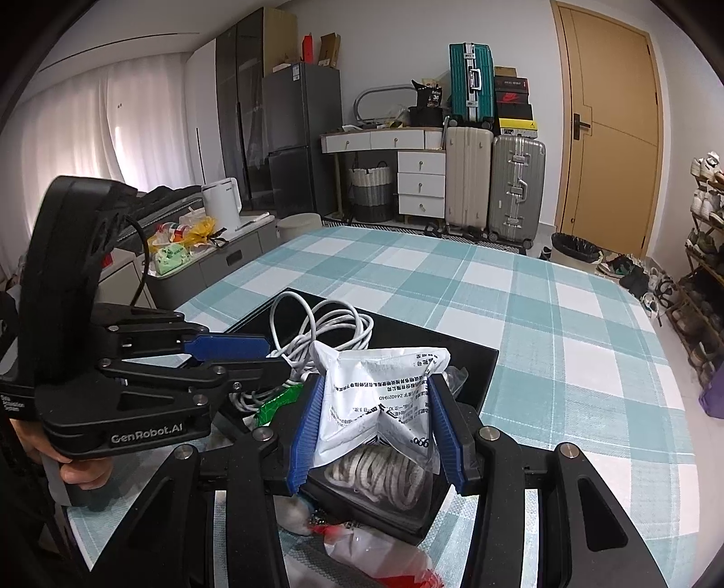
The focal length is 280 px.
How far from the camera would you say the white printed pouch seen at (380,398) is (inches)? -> 4.9
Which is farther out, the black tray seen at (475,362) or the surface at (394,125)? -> surface at (394,125)
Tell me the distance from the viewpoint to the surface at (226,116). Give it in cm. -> 202.5
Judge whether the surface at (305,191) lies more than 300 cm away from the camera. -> nope
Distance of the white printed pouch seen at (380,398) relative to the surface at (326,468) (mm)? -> 46
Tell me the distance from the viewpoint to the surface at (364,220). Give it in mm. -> 2090
